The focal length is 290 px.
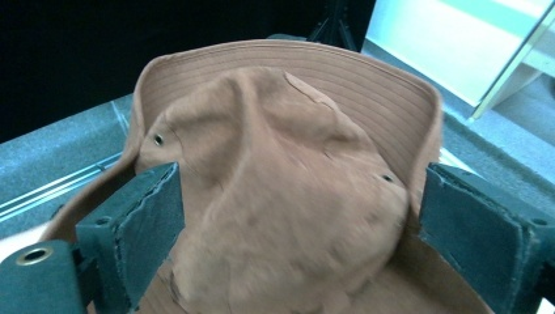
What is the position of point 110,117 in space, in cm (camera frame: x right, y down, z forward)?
(-84.9, -20.2, 144.4)

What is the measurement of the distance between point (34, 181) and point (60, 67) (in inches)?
20.28

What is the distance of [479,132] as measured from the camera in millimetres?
1352

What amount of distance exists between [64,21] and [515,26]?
1.636 metres

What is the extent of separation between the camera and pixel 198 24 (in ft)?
4.215

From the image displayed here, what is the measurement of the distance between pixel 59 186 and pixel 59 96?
15.04 inches

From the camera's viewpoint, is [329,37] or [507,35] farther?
[329,37]

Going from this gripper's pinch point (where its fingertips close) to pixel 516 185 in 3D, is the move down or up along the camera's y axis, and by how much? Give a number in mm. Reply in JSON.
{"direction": "down", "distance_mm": 114}

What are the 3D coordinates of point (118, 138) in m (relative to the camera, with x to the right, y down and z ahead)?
(-0.768, -0.091, 1.373)

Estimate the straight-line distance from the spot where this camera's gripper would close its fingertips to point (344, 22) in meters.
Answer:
1.537

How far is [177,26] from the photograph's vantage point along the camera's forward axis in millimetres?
1237

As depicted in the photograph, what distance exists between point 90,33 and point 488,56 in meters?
1.601

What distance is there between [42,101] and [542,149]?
216.7 centimetres

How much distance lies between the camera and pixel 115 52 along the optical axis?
46.25 inches

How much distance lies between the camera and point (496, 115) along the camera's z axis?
4.645ft

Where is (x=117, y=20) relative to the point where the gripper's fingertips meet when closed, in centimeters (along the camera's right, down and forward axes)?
(-61.5, -52.5, 95.9)

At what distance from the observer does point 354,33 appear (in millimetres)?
1511

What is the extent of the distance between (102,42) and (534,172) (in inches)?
73.49

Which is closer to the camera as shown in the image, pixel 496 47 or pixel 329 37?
pixel 496 47

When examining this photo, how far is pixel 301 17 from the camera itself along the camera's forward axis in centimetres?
159.3

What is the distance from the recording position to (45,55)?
101.8 centimetres

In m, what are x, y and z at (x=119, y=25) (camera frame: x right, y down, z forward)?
(-0.608, -0.508, 1.093)

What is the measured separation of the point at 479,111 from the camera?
4.494ft

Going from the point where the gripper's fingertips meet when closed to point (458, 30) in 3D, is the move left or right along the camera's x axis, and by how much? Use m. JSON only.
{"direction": "right", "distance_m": 0.791}
